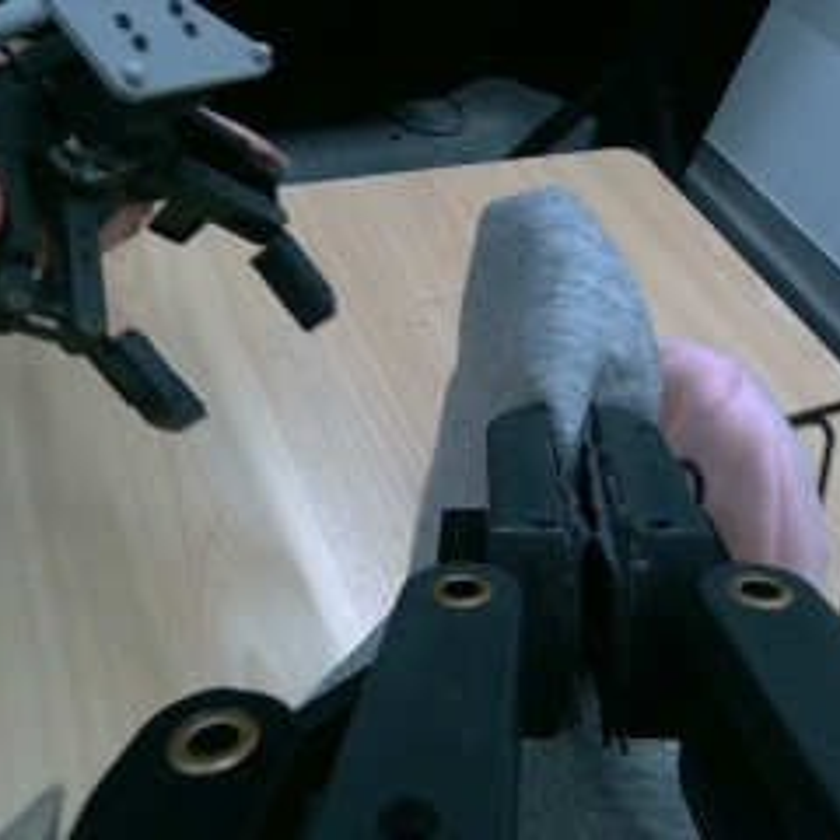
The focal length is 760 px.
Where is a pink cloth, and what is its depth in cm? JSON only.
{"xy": [722, 425], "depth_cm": 24.4}
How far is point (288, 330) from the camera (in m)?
0.496
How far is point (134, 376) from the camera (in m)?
0.261
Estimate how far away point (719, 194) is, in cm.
179.5
